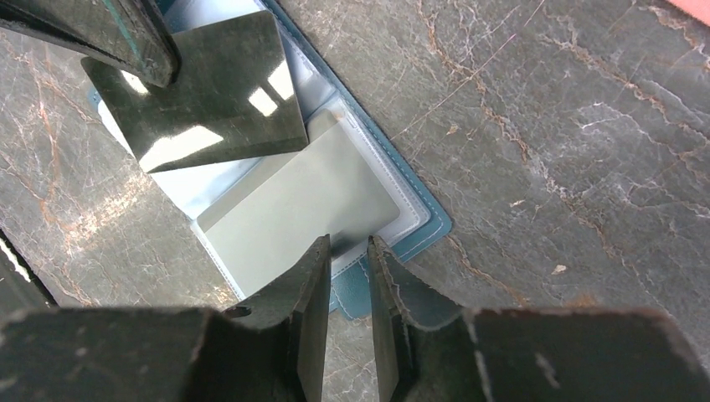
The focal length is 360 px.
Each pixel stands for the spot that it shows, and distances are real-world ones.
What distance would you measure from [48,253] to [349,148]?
0.678 ft

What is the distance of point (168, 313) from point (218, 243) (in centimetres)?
14.4

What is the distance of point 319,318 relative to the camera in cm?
9.5

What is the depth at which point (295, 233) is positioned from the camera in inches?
6.21

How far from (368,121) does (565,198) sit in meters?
0.083

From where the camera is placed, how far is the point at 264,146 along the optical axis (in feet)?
0.497

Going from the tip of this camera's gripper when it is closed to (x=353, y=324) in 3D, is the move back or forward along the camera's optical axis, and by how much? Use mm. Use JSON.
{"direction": "forward", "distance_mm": 29}

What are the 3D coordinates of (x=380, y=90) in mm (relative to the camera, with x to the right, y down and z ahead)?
(11, -46, 148)

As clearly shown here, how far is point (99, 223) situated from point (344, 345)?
0.153m

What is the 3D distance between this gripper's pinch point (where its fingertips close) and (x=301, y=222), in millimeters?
23

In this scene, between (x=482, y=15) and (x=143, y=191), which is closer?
(x=482, y=15)

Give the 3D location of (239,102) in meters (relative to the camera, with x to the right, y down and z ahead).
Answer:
(-0.046, -0.040, 0.146)

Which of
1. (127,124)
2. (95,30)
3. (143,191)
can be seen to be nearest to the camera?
(95,30)

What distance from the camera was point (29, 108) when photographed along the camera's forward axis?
0.639 feet

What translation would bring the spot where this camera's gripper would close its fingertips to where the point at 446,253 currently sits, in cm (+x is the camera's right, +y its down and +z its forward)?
(4.2, 0.6, 0.8)

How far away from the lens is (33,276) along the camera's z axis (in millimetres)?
228

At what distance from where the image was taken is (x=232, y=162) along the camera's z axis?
0.523 ft

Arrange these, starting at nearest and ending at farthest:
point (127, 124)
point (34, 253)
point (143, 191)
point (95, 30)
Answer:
point (95, 30)
point (127, 124)
point (143, 191)
point (34, 253)

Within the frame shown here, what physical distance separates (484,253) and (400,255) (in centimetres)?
3.5

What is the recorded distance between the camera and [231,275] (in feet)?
0.562

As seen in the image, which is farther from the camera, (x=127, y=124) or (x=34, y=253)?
(x=34, y=253)

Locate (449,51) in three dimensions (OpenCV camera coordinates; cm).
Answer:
(3.7, -5.8, 13.8)

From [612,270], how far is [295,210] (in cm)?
13.1

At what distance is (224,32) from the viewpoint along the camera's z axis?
136mm

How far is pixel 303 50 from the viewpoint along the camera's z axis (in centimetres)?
14.5

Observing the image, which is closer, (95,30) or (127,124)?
(95,30)

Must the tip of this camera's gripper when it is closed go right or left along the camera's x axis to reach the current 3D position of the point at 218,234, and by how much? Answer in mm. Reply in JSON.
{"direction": "left", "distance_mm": 61}
